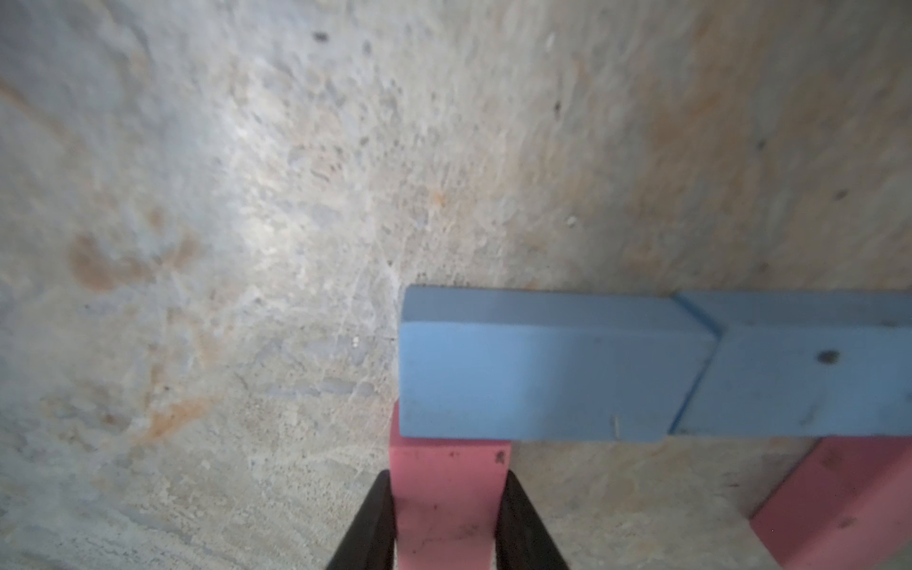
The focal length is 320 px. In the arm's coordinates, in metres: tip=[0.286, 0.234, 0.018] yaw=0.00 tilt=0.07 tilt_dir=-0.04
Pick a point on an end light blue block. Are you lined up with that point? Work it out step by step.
End light blue block: at (809, 371)
Spot straight below the gripper: (444, 483)
Offset right in the picture ≈ 0.072 m
Offset up in the picture ≈ 0.048 m
Picture right, in the arm's axes = (cos(yaw), sin(yaw)) = (cos(0.00), sin(0.00)) = (1.000, 0.000)
Picture up, in the arm's axes = (-sin(yaw), cos(yaw)) = (0.000, 1.000)
Move = offset right × picture right + offset up × picture up = 0.072 × (1.000, 0.000) + 0.048 × (0.000, 1.000) = (0.072, 0.048) m
New position = tip + move = (0.286, 0.234) + (0.072, 0.048) = (0.358, 0.282) m
Distance to move = √(0.072² + 0.048²) = 0.087 m
Lined up (within 0.02 m)? 0.087 ≥ 0.02, so no
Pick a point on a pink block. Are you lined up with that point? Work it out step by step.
Pink block: at (448, 476)
Spot straight below the gripper: (444, 483)
Offset right in the picture ≈ 0.000 m
Offset up in the picture ≈ 0.019 m
Picture right, in the arm's axes = (cos(yaw), sin(yaw)) = (cos(0.00), sin(0.00)) = (1.000, 0.000)
Picture up, in the arm's axes = (-sin(yaw), cos(yaw)) = (0.000, 1.000)
Move = offset right × picture right + offset up × picture up = 0.000 × (1.000, 0.000) + 0.019 × (0.000, 1.000) = (0.000, 0.019) m
New position = tip + move = (0.286, 0.234) + (0.000, 0.019) = (0.286, 0.253) m
Distance to move = √(0.000² + 0.019²) = 0.019 m
Lined up (within 0.02 m)? 0.019 < 0.02, so yes
